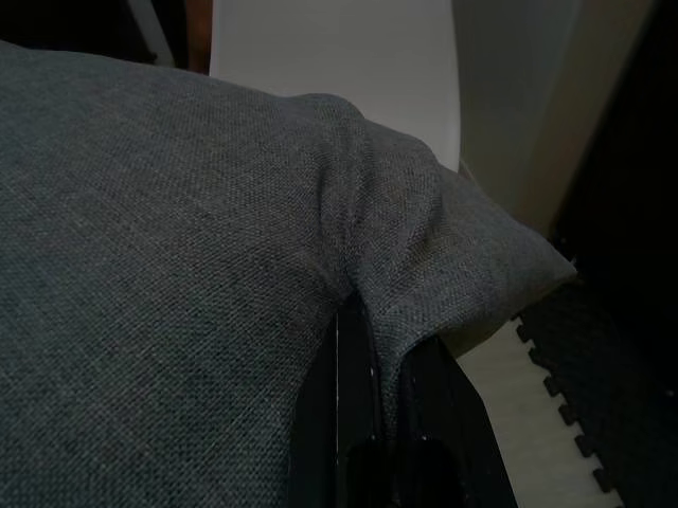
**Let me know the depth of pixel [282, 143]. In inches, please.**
Roughly 4.9 in.

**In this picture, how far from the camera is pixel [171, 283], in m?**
Roughly 0.084 m.

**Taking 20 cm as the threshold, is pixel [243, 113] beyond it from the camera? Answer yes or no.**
No.

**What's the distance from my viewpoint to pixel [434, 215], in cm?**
Roughly 11.5 cm.

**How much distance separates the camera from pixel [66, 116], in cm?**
Roughly 11.9 cm.

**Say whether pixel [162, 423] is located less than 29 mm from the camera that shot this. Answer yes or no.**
No.

